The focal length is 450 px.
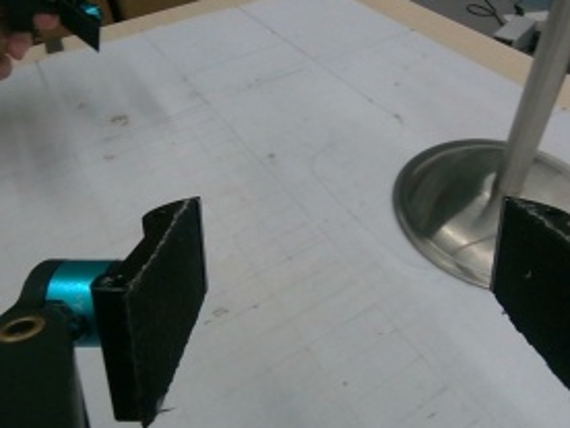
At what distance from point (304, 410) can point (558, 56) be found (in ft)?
0.73

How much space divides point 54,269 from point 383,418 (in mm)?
183

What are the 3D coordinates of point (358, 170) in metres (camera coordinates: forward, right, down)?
(0.344, 0.057, -0.033)

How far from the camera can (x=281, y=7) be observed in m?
0.58

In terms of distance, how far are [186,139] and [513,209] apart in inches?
12.94

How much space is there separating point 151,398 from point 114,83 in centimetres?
45.1

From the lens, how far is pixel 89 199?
13.59 inches

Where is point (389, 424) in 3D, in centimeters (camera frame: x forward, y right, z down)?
(21.2, 5.0, 10.1)

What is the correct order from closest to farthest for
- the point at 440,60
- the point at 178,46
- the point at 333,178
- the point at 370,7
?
the point at 333,178
the point at 440,60
the point at 178,46
the point at 370,7

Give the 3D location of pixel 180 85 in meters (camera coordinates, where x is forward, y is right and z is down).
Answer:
(0.455, -0.104, -0.129)

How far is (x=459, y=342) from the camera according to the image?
0.24 m

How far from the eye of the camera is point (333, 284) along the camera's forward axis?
0.27 m

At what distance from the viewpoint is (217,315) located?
0.868ft

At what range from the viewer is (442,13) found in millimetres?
1985

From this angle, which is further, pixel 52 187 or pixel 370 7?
pixel 370 7

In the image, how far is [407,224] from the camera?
0.30 meters

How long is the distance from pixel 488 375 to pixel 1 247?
0.32 meters

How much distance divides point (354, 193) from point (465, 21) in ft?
6.34

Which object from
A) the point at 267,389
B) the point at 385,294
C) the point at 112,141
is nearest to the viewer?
the point at 267,389

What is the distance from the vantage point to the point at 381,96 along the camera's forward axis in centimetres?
41.4

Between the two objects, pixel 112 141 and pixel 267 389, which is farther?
pixel 112 141

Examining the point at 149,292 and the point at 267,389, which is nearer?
the point at 149,292

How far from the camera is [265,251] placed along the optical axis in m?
0.30
